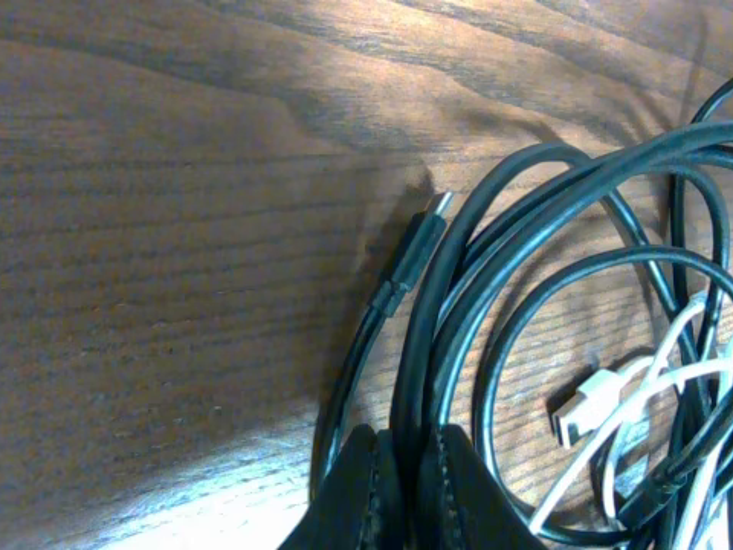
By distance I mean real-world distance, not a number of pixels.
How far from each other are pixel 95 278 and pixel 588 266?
0.394 ft

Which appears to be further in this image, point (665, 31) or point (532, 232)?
point (665, 31)

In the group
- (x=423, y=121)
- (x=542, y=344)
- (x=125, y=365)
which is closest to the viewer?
(x=125, y=365)

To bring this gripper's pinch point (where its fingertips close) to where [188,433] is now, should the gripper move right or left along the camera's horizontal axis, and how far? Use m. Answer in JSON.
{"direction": "left", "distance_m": 0.042}

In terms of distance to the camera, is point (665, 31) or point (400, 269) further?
point (665, 31)

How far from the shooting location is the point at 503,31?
0.425 feet

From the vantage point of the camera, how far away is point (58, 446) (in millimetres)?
90

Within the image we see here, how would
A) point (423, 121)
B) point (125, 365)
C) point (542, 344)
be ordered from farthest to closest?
point (542, 344)
point (423, 121)
point (125, 365)

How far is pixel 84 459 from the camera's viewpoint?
92 millimetres

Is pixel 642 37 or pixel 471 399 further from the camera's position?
pixel 642 37

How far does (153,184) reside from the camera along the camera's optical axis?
0.095 meters

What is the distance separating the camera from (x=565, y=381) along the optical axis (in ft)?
0.484

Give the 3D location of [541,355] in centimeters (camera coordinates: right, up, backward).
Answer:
(5.2, -2.4, -14.2)

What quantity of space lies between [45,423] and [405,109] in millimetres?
96

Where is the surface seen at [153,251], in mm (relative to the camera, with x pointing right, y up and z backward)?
(-39, 4, -95)

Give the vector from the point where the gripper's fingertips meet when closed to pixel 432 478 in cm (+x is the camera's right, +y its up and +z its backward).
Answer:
(0.3, 0.2, 1.9)

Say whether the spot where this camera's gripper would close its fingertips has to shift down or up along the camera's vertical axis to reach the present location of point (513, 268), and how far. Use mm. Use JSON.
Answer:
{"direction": "up", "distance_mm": 35}

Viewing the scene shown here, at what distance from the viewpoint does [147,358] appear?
3.78 inches

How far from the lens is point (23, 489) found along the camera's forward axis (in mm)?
89

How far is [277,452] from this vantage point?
108mm

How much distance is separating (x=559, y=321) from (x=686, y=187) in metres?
0.078

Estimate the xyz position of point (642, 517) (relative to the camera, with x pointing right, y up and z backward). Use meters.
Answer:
(0.085, -0.075, -0.146)

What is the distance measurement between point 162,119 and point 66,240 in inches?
1.07

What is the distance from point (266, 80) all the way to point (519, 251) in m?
0.062

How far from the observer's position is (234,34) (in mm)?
100

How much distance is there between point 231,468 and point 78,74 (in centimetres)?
7.9

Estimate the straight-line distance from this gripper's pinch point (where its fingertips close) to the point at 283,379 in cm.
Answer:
3.0
